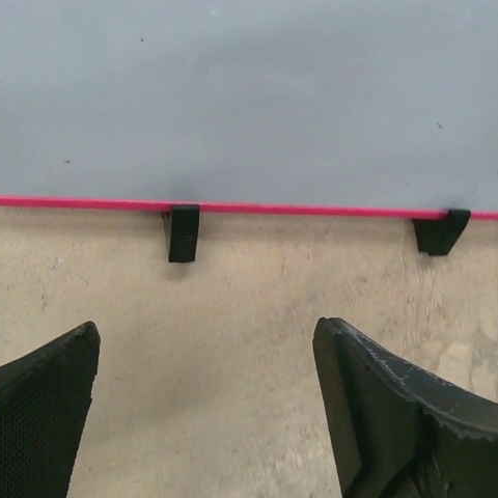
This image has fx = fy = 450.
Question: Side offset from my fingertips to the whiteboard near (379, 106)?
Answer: right by 6.7 centimeters

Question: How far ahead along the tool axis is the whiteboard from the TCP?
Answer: approx. 8.9 centimeters

